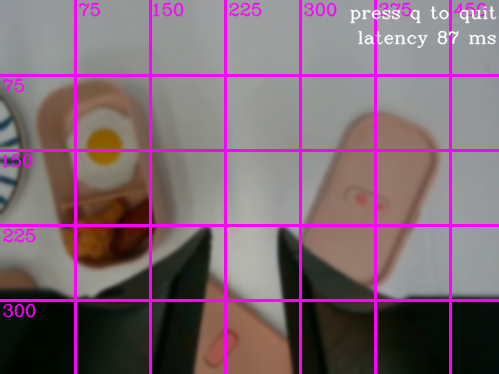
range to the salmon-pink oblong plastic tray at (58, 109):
322 mm
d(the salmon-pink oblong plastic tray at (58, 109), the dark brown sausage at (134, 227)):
150 mm
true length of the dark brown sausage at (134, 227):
63 mm
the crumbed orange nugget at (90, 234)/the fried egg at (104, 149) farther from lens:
The fried egg
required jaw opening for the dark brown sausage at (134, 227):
33 mm
